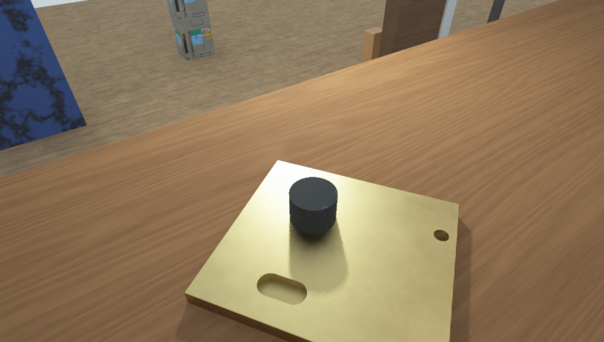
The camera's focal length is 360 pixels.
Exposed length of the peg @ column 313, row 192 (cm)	3 cm
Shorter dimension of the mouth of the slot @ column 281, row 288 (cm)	2 cm
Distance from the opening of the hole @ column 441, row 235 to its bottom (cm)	1 cm
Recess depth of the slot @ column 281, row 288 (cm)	1 cm
